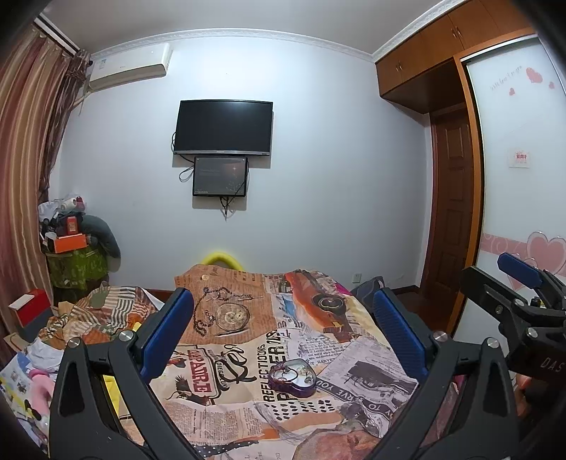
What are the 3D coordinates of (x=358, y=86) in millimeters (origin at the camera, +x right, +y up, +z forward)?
(714, 1341, 1667)

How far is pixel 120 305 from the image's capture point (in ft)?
2.79

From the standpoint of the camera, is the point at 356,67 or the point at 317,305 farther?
the point at 356,67

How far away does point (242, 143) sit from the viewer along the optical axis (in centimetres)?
149.2

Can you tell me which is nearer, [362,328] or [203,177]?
[362,328]

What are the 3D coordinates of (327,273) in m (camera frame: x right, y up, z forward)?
(0.392, -0.405, 1.871)

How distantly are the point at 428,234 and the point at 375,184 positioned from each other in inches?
34.49

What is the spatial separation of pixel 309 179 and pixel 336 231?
1.622 feet

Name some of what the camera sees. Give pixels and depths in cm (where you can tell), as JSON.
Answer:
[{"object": "bed", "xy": [226, 354]}, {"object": "open heart-shaped jewelry tin", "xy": [292, 378], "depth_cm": 36.8}]

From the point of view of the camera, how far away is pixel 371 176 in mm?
1818

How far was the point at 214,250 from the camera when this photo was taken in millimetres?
1632

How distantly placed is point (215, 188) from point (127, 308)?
3.263 feet

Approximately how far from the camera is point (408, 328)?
0.08 meters

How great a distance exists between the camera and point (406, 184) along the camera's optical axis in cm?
191.4

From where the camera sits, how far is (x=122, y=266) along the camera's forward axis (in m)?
1.47

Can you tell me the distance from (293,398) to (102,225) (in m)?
1.69

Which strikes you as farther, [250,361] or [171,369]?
[250,361]

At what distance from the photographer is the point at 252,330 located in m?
0.69
